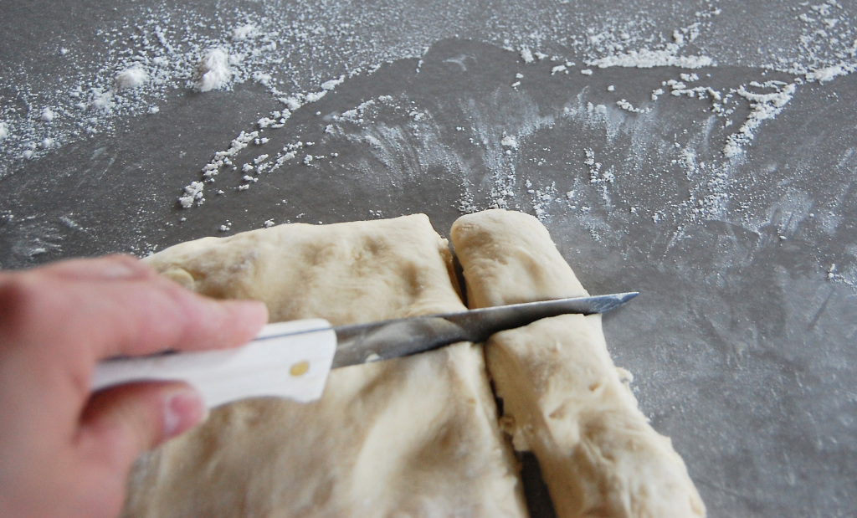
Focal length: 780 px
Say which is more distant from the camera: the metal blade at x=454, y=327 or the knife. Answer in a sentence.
The metal blade is further.
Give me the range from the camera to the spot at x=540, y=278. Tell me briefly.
Estimated at 34.2 cm.
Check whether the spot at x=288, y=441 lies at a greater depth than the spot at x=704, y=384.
no
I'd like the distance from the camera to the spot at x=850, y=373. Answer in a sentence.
I'd estimate 36.9 cm.
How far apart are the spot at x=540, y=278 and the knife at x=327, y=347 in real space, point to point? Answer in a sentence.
I get 12.8 cm.
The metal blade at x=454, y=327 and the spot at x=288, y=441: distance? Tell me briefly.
Straight line: 7.6 cm.
